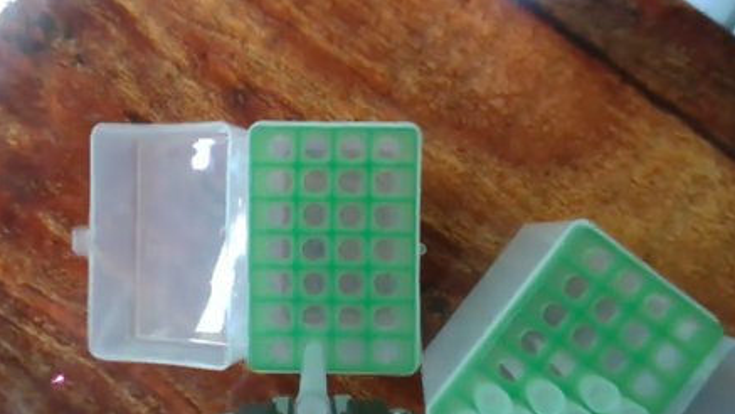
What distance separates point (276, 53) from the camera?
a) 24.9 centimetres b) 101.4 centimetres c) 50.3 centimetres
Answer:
c
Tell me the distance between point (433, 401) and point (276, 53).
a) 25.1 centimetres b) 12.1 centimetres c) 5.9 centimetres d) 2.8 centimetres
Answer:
a
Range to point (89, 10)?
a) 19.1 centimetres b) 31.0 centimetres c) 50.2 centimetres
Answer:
c
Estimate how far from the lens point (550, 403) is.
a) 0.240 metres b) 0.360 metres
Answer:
b
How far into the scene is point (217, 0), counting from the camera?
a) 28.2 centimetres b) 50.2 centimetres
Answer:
b
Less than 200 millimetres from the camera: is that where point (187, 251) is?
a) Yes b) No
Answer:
b
